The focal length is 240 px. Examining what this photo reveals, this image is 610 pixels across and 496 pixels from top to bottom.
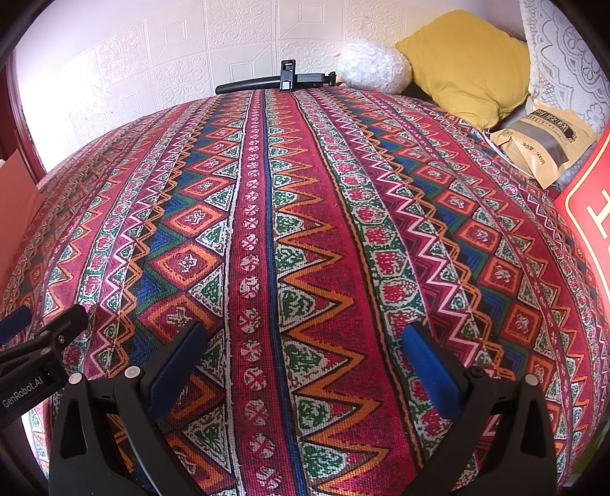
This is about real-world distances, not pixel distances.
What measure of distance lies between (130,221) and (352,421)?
211mm

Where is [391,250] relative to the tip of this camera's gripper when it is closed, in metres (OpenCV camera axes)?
(0.055, -0.038, 0.013)

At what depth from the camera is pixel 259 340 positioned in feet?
0.36

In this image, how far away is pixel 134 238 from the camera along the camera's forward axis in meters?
0.15

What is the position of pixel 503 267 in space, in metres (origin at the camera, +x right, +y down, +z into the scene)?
(0.153, 0.012, 0.131)

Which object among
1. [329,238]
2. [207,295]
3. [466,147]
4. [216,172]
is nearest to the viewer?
[207,295]

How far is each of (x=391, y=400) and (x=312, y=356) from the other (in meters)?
0.04

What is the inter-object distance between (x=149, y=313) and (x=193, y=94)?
2.113 ft

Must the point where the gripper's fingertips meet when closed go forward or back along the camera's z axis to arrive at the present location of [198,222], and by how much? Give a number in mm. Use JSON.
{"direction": "forward", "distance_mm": 27}

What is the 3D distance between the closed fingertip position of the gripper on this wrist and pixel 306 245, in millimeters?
44

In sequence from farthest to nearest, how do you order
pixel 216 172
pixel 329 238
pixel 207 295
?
1. pixel 216 172
2. pixel 329 238
3. pixel 207 295

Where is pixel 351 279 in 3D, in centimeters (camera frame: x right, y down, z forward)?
(2.7, 1.5, 13.0)

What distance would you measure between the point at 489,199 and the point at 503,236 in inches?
2.18

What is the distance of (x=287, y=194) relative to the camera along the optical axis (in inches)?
6.88

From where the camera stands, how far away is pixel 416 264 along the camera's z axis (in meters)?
0.14

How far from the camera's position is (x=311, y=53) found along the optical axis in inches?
17.78

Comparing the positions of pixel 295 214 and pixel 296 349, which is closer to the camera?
pixel 296 349

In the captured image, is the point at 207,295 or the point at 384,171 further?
the point at 384,171

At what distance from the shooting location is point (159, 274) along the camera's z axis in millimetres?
129

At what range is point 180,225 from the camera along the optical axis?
155 millimetres

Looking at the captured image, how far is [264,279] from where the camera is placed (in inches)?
5.10

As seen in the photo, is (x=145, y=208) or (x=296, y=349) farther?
(x=145, y=208)

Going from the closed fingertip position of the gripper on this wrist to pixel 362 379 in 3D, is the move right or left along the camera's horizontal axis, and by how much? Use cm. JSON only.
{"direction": "right", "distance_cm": 2.7}

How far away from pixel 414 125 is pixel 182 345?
1.250ft

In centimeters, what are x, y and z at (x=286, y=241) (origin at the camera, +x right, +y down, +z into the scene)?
(-1.1, -0.7, 14.7)

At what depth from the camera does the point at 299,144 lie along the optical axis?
0.23m

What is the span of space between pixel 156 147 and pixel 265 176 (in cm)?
18.8
